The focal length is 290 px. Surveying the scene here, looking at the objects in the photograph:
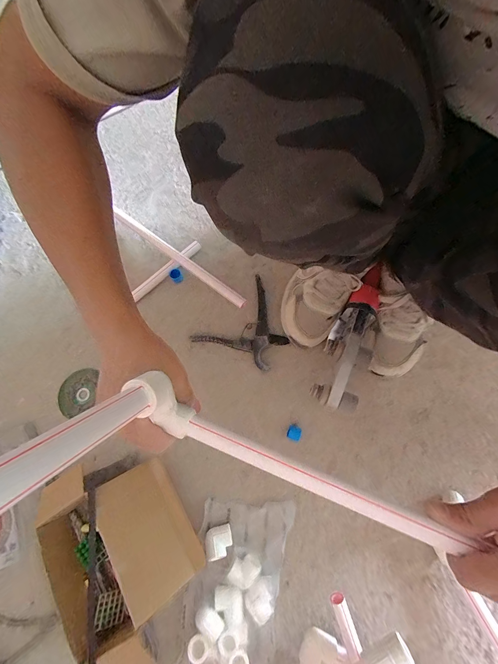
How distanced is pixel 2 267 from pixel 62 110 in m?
0.52

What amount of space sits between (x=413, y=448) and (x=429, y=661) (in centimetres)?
29.2

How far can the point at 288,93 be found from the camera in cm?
11.1

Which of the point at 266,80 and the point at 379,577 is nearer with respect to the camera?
the point at 266,80

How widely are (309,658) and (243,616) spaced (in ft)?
0.33

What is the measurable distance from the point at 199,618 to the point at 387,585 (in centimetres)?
29.4

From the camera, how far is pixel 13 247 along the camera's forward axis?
0.61m

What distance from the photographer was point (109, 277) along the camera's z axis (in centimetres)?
26.3

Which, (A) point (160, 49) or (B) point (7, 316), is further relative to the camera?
(B) point (7, 316)

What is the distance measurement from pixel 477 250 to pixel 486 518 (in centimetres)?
23.7

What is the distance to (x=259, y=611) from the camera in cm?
42.1

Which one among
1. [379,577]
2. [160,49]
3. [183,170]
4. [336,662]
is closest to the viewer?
[160,49]

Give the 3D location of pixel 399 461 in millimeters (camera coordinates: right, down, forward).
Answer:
(260, 223, 491)

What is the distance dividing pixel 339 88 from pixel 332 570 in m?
0.61

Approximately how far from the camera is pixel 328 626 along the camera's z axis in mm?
435

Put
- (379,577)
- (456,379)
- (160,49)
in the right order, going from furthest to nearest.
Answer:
(456,379)
(379,577)
(160,49)

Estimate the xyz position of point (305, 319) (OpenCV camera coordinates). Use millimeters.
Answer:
(102, -23, 515)

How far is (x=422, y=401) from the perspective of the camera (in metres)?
0.52

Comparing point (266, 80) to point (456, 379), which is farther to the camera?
point (456, 379)

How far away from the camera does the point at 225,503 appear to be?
0.49m

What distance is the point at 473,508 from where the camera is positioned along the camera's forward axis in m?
0.24

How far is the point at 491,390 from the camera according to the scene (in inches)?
20.46

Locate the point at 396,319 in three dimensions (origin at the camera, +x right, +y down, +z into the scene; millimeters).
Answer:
(253, -21, 490)
